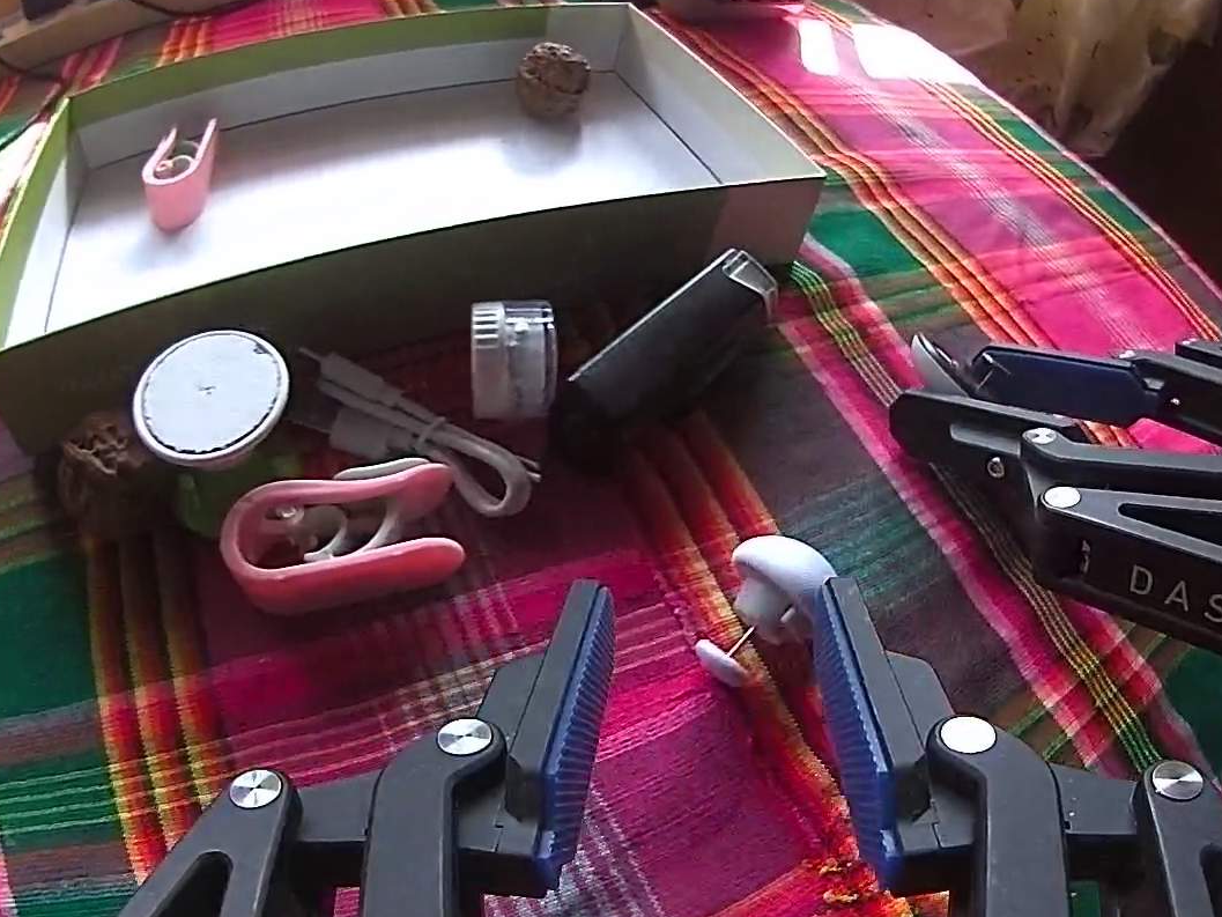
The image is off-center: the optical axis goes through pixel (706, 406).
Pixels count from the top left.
how far is the brown nut-like ball from the camera along each axis (x right, y down, z forward)? give three numbers in cm. (-5.8, -12.7, 23.8)
where is the pink clip relative to the camera? answer as x, y, z in cm, using x right, y down, z forward. (-17.9, -8.3, 18.1)
From the gripper camera's point of view, where exactly is the white-lidded jar? Please answer with x, y, z in cm using the axes x right, y down, z forward. (-9.6, -0.4, 11.3)
Give the 3D coordinates of the small white knob relative to the camera origin, in cm, with the axis convention x right, y down, z forward. (1.3, 2.9, 13.0)
